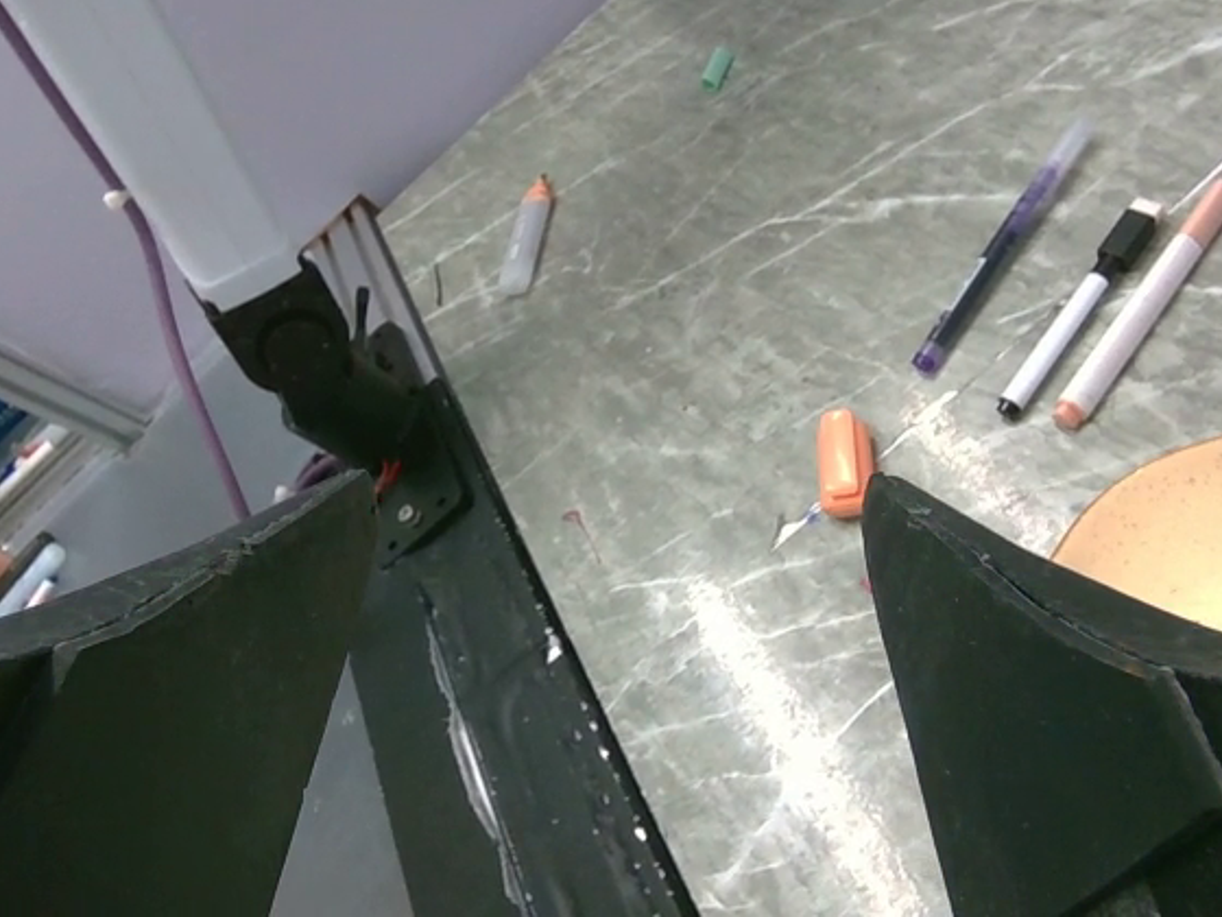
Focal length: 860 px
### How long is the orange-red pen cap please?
About 49 millimeters.

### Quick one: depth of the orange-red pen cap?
About 368 millimeters.

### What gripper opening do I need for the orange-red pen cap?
About 25 millimeters.

